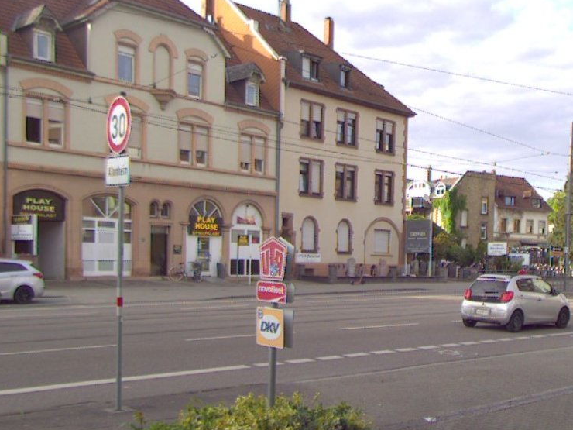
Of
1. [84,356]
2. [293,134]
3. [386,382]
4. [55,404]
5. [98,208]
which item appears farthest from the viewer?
[293,134]

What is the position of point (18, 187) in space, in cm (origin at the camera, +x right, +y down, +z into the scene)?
(-1160, -103, 3520)

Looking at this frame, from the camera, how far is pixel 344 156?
49.6 m

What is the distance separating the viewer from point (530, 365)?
1206 centimetres

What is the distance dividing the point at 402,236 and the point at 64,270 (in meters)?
24.8

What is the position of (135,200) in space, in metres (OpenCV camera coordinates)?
(-7.36, -0.63, 39.06)

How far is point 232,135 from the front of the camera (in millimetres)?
43325

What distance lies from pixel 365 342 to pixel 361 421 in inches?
284

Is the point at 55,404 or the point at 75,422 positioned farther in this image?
the point at 55,404

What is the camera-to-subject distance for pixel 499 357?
13.2 m

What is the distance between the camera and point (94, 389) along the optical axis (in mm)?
9973

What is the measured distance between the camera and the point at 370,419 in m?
8.06

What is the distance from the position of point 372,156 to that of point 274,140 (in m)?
8.94

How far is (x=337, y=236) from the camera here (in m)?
49.3

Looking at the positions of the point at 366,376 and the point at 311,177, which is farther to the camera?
the point at 311,177

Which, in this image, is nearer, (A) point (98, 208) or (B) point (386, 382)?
(B) point (386, 382)

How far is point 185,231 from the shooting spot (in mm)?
41251

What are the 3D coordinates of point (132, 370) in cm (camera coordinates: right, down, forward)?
(-225, 222, 1146)

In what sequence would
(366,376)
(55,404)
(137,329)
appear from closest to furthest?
1. (55,404)
2. (366,376)
3. (137,329)

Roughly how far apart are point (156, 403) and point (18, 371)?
3.38 m

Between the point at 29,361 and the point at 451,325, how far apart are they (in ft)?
33.8

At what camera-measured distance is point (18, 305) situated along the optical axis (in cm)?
2308

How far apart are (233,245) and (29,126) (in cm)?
1179
